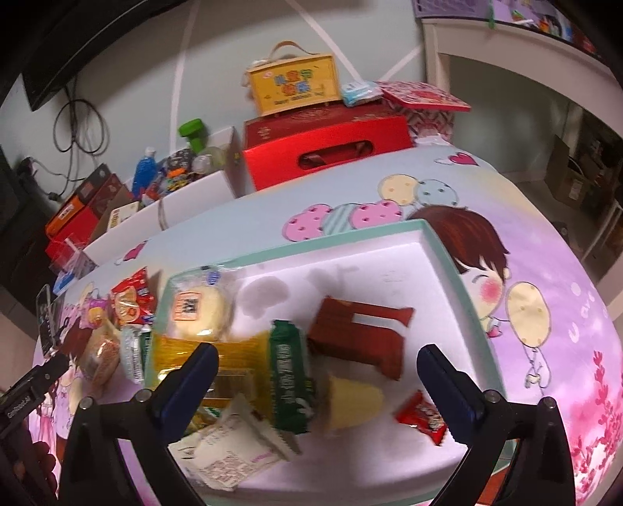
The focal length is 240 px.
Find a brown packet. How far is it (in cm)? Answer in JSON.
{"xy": [362, 339], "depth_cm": 16.5}
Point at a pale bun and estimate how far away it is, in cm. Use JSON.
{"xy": [199, 308], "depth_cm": 19.4}
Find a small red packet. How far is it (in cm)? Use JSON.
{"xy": [423, 419], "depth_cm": 13.0}
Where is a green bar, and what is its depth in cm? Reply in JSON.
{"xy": [288, 374], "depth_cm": 14.2}
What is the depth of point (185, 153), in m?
0.517
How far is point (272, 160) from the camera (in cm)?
39.8
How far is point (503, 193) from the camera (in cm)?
24.8
